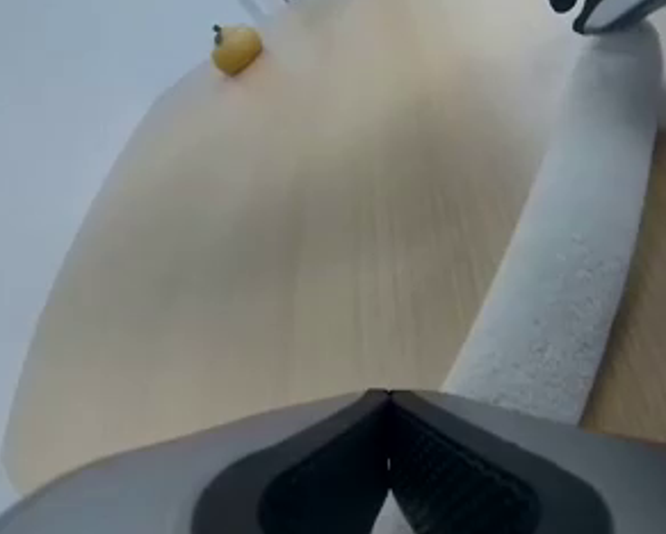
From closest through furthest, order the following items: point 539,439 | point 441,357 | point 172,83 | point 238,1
point 539,439, point 441,357, point 172,83, point 238,1

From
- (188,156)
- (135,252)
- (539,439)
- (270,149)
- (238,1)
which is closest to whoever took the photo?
(539,439)

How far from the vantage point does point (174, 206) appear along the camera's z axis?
425mm

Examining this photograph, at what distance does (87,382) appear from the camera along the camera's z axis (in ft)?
1.16

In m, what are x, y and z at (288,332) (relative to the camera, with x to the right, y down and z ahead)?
(-0.028, 0.041, 0.218)

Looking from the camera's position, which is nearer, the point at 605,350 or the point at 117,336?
the point at 605,350

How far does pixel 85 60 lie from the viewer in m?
0.76

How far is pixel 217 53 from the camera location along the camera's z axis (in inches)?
21.79

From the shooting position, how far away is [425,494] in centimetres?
8.6

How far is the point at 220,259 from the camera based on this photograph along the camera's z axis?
30.2 cm

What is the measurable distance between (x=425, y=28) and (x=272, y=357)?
341 millimetres

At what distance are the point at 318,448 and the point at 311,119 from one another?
0.32m

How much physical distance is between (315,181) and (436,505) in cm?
23.8

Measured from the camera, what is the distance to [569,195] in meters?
0.13

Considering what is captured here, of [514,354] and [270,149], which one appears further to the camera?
[270,149]

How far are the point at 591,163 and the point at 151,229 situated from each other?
0.47 meters

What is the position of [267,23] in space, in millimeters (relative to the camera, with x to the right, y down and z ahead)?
(-164, -551, 678)

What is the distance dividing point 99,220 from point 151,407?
531 millimetres

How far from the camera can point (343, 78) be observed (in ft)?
1.11

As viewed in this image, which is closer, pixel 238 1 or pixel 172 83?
pixel 172 83

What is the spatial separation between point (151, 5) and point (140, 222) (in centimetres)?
108.3

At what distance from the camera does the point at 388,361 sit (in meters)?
0.17

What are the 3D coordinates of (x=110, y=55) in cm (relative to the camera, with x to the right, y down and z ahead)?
(-68.4, -60.3, 83.9)
